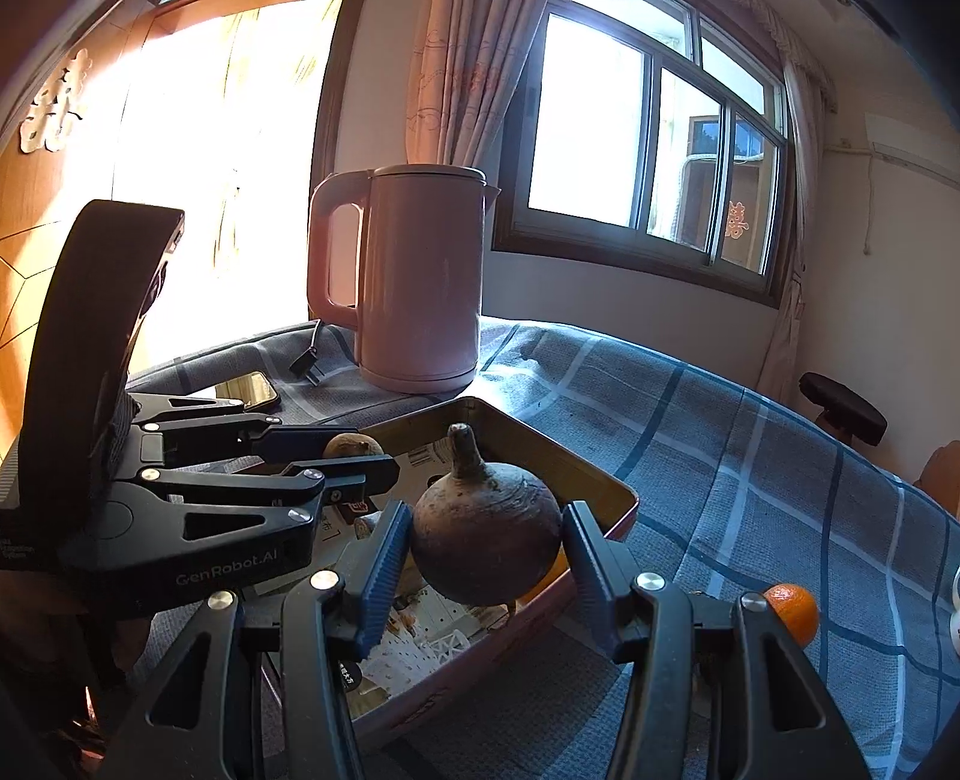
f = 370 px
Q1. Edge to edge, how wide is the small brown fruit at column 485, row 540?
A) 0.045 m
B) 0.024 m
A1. A) 0.045 m

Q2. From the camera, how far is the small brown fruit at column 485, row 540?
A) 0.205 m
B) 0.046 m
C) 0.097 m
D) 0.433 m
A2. C) 0.097 m

